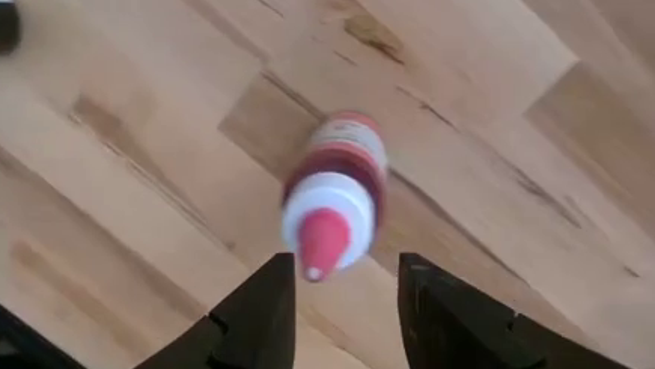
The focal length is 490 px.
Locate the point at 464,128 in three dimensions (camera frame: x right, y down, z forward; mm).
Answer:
(61, -25, 223)

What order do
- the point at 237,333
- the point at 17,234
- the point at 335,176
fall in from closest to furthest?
the point at 237,333
the point at 335,176
the point at 17,234

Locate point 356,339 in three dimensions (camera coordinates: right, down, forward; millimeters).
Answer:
(15, 85, 267)

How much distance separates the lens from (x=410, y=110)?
0.733 ft

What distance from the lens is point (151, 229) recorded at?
260 mm

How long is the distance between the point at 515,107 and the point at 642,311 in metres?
0.121

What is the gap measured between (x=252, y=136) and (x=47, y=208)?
0.128 m

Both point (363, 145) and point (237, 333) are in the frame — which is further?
point (363, 145)

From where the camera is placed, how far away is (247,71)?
226mm

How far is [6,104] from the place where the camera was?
245mm

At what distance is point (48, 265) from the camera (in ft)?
0.905

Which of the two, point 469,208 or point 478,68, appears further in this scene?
point 469,208

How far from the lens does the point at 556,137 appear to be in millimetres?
220

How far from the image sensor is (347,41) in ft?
0.710

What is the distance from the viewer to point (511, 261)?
242 millimetres

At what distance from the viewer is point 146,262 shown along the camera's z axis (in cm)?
26.7

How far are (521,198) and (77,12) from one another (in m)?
0.227

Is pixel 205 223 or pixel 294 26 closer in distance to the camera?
pixel 294 26

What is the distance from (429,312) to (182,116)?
0.185 metres

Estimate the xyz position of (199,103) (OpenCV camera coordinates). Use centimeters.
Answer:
(-6.2, -3.9, 23.3)

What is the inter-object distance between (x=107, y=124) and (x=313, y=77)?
0.109 metres

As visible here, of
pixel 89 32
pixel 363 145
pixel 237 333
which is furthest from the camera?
pixel 89 32

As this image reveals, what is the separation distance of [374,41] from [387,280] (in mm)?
119
